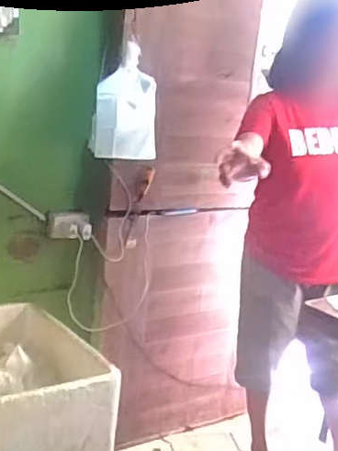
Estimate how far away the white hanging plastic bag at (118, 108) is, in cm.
166.3
